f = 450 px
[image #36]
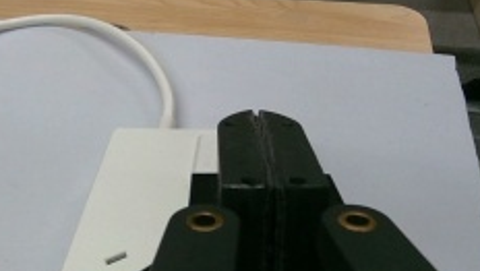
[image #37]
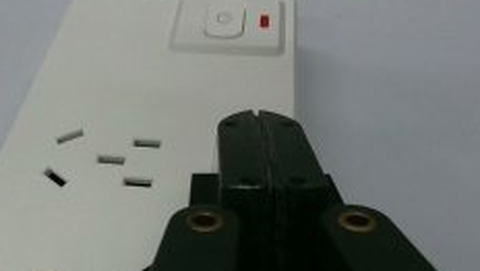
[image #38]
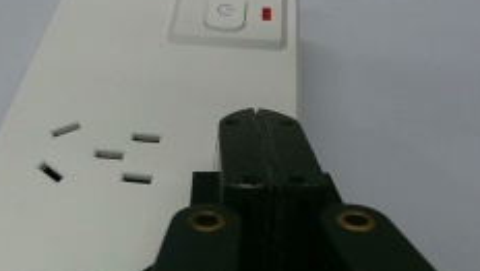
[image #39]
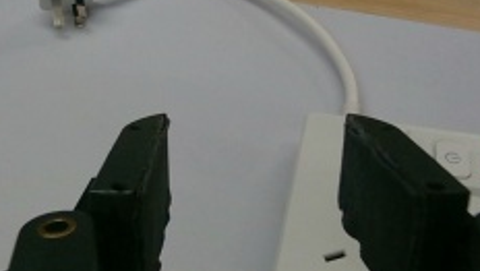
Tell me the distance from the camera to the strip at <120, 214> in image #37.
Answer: ~4.5 inches.
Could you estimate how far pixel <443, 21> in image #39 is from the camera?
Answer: ~12.5 inches.
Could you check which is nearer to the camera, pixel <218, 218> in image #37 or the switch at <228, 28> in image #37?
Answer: Pixel <218, 218> in image #37.
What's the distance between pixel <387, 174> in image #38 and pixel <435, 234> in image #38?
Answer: ~0.9 inches.
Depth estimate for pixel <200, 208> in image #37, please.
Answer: ~3.0 inches.
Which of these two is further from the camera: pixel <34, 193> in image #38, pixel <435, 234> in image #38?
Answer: Pixel <435, 234> in image #38.
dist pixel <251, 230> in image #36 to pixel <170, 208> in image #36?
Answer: ~4.1 inches.
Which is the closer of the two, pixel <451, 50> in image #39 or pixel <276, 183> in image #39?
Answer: Pixel <276, 183> in image #39.
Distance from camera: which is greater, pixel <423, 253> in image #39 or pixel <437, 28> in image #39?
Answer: Pixel <437, 28> in image #39.
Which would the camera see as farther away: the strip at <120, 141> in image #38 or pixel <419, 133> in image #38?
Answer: Pixel <419, 133> in image #38.
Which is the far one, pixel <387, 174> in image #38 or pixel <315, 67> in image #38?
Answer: Pixel <315, 67> in image #38.
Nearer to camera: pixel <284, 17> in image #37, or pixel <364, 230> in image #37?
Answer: Pixel <364, 230> in image #37.
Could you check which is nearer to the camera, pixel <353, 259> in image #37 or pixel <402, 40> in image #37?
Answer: Pixel <353, 259> in image #37.
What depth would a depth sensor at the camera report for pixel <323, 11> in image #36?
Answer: ~14.4 inches.
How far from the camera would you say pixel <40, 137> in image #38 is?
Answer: ~4.8 inches.
